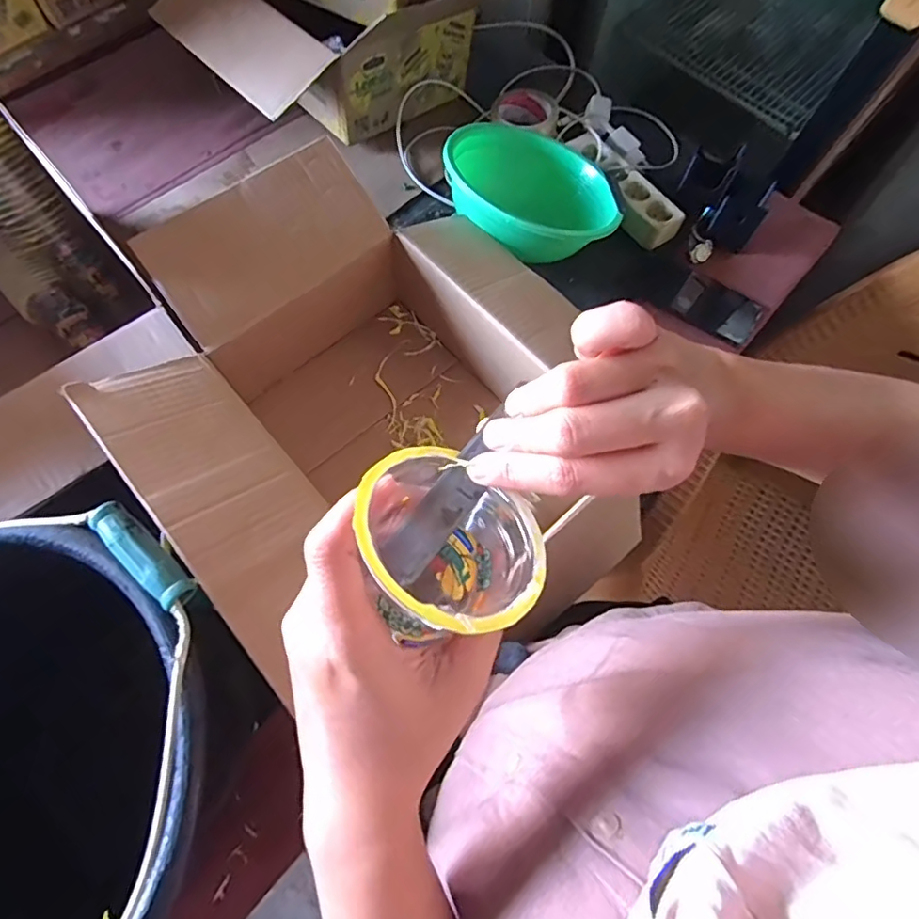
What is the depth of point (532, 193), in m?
0.654
